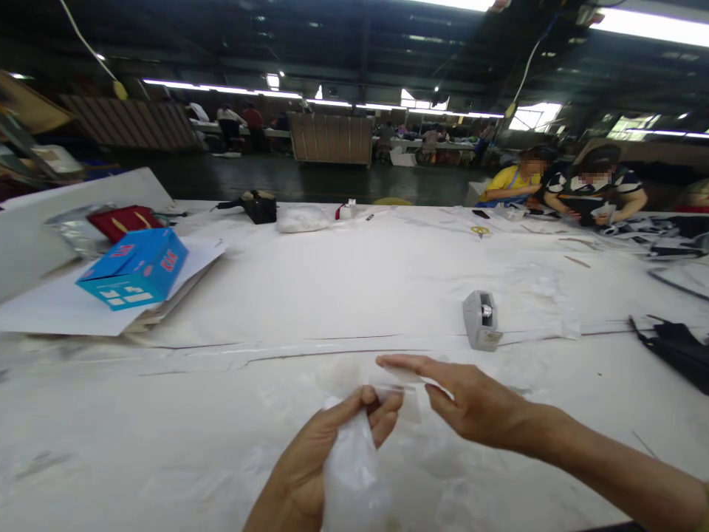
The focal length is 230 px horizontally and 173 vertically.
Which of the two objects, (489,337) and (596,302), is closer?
(489,337)

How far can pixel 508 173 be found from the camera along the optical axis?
149.0 cm

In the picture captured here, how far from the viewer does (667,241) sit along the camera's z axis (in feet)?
3.463

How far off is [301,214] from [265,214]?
230mm

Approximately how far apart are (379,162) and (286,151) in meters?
3.446

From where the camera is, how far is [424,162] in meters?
6.676

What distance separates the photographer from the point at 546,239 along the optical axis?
3.811 ft

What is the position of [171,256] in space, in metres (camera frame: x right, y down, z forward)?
(-0.565, -0.043, 0.798)

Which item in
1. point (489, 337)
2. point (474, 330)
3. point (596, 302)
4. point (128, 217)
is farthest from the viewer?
point (128, 217)

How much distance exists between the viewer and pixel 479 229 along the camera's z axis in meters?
1.255

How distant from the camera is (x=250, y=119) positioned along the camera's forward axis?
5703mm

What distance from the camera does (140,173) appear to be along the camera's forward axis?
1.159 meters

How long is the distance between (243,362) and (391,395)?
0.528 metres

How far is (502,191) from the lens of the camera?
59.74 inches

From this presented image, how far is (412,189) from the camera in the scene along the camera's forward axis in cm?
480.1

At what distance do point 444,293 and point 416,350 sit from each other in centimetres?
29.0

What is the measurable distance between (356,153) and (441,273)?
5352 millimetres

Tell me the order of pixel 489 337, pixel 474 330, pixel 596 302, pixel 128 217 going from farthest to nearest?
pixel 128 217, pixel 596 302, pixel 474 330, pixel 489 337

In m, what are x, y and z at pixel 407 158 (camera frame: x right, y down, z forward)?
(1.417, -3.765, 5.637)

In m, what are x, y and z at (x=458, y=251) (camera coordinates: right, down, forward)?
(0.503, -0.091, 1.034)

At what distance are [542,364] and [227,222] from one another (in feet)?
5.150

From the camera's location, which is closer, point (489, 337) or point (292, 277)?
point (489, 337)
